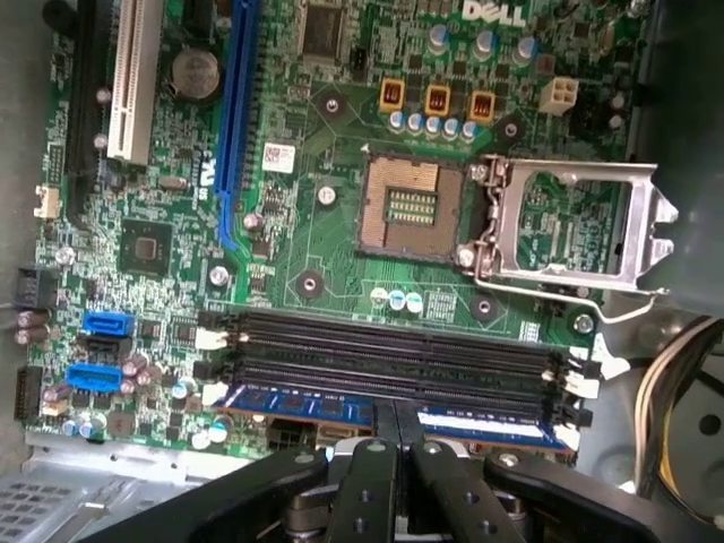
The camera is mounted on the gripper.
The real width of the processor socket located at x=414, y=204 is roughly 4.0cm.
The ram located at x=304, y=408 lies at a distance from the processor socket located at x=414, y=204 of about 9.4cm.
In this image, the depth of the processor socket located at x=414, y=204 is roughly 18.8cm.
